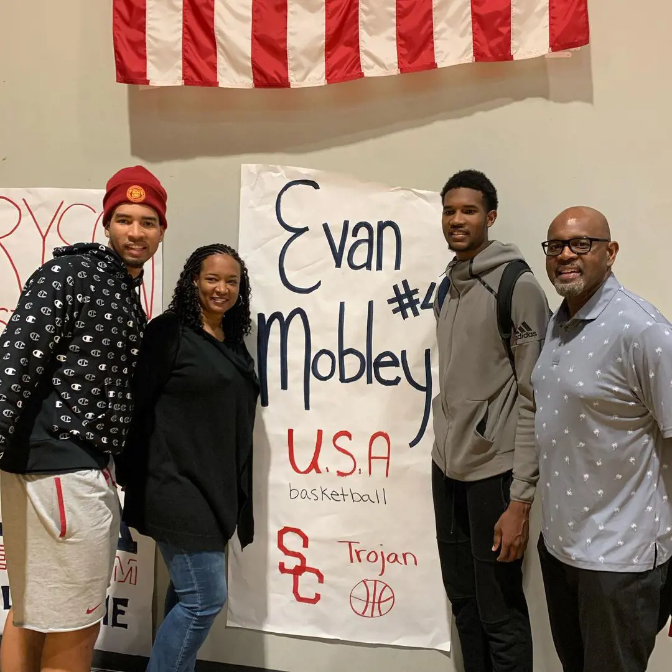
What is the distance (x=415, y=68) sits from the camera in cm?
170

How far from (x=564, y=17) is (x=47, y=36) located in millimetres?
1506

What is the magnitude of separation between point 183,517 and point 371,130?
115 centimetres

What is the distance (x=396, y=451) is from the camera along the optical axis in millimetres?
1794

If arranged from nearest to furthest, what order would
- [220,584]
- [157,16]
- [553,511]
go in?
1. [553,511]
2. [220,584]
3. [157,16]

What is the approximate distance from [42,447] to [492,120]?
4.53 ft

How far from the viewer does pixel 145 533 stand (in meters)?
1.47

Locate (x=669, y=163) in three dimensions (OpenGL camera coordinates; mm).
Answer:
(865, 447, -1617)

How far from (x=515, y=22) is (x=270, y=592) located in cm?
174

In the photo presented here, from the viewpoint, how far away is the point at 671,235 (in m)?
1.63

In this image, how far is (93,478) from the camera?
130cm

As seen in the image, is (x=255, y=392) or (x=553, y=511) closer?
(x=553, y=511)

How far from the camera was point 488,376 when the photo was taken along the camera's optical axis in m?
1.45

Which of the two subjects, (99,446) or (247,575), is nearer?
(99,446)

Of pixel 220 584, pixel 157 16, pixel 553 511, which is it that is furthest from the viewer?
pixel 157 16

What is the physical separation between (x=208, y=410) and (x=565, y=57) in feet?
4.30

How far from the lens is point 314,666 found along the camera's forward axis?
6.20 ft

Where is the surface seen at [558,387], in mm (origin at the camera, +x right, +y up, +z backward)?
(433, -101, -1217)

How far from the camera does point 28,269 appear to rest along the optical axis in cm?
196

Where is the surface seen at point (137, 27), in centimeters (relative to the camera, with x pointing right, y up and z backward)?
(-57, 89, -181)

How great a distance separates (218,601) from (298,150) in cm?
124

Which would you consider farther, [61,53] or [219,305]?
[61,53]

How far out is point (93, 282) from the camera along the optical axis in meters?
1.30
